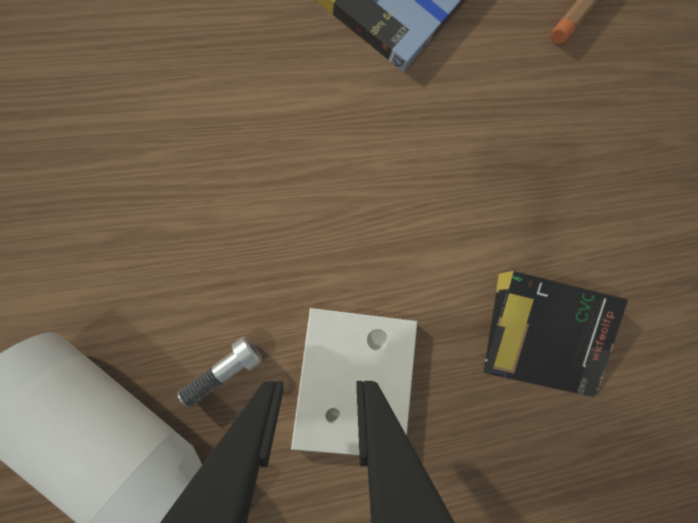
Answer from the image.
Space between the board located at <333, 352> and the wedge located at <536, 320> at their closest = 4 cm
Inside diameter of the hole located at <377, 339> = 1 cm
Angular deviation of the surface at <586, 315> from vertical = 75 degrees
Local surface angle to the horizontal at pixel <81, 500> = 14 degrees
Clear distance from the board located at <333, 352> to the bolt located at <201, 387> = 2 cm
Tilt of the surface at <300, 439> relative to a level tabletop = 0 degrees
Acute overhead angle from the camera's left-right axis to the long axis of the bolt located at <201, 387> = 37 degrees
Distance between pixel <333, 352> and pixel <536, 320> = 11 cm
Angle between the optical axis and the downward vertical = 10 degrees
